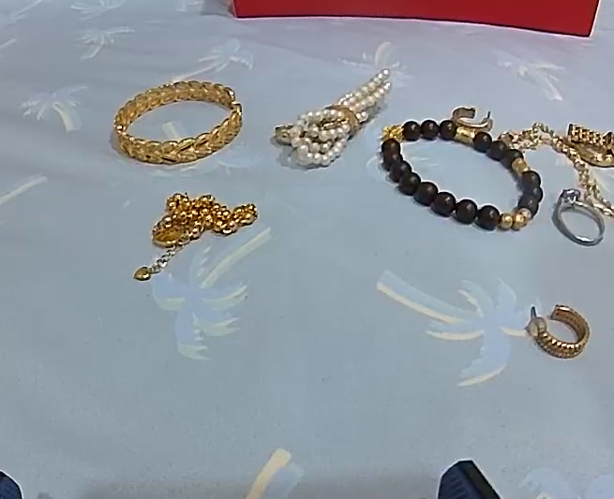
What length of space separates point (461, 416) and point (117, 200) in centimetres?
14.4

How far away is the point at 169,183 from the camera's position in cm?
21.6

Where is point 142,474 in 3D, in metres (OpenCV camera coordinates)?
(-0.039, 0.055, 0.128)

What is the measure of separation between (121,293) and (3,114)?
0.17 metres

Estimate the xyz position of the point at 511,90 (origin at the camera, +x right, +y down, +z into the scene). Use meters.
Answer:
(0.106, -0.083, 0.277)

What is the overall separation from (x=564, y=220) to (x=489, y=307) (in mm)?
59

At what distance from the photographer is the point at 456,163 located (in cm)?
22.6

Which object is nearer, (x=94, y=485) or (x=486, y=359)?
(x=94, y=485)

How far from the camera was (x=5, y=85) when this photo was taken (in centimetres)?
30.1

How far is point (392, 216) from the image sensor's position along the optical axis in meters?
0.20

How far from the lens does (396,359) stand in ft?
0.51

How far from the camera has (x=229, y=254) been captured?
0.19m

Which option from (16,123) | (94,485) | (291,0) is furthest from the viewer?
(291,0)

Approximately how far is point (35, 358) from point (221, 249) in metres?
0.07

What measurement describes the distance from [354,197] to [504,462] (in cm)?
11.0

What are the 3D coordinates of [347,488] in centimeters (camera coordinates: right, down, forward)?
(1.1, 5.5, 12.7)

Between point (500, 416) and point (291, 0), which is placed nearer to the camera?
point (500, 416)

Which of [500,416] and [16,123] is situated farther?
[16,123]

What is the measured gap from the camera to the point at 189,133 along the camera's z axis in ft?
0.80

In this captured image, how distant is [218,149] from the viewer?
0.767 feet

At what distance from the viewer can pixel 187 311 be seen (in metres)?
0.17

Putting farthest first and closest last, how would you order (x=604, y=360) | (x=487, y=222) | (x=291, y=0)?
(x=291, y=0)
(x=487, y=222)
(x=604, y=360)

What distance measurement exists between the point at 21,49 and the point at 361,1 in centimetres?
22.9
